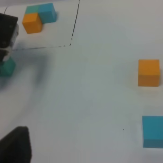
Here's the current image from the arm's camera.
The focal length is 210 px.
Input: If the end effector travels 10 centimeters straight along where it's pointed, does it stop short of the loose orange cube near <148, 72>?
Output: Yes.
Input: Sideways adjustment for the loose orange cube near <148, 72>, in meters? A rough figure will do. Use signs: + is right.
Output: 0.11
